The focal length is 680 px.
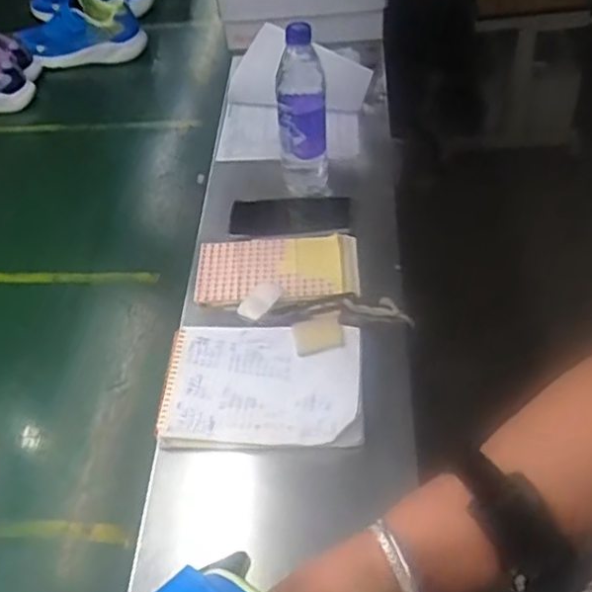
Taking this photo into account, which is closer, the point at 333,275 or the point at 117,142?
the point at 333,275

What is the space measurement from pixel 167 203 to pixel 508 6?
3.712 ft

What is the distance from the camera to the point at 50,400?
2.506 feet

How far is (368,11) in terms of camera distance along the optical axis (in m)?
1.134

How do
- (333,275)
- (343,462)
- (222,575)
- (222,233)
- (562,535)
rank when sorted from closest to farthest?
(222,575), (562,535), (343,462), (333,275), (222,233)

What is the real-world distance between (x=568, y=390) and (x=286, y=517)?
0.328 metres

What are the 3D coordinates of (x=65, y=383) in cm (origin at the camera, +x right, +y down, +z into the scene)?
(-27.1, 10.3, 78.3)

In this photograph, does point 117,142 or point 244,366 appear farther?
point 117,142

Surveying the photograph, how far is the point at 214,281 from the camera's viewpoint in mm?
831

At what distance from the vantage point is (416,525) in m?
0.381

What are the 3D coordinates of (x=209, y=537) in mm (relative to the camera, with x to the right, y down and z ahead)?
(-81, 224, 624)

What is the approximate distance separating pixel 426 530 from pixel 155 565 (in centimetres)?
33.0

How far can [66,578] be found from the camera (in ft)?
2.104

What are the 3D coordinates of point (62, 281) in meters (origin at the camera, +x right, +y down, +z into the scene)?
(-0.312, -0.020, 0.892)

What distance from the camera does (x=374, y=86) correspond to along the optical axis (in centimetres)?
106.2

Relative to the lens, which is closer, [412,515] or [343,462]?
[412,515]

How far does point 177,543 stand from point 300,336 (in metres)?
0.255

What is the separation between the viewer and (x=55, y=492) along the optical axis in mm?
704

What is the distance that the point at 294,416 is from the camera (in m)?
0.691

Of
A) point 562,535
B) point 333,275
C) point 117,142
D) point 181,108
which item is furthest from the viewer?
point 181,108

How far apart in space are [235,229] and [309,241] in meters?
0.110

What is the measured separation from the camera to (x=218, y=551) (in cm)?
61.5

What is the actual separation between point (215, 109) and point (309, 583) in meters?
0.850
